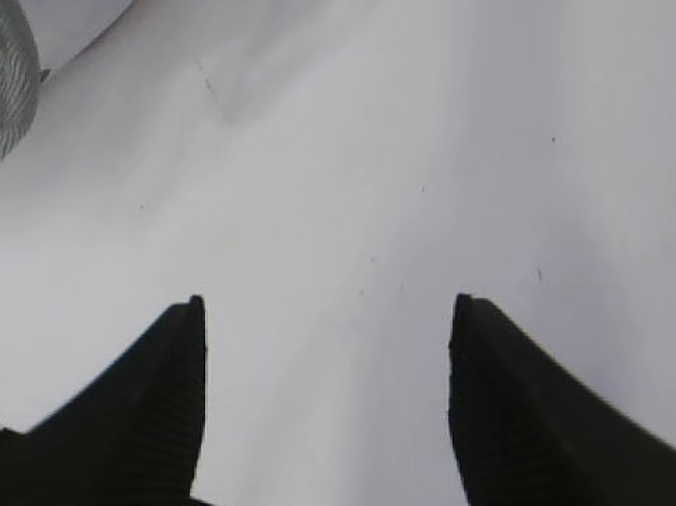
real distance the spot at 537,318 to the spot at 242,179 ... 17.1 cm
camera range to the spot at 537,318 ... 36.6 cm
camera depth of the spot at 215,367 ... 36.5 cm
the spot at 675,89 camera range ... 36.0 cm
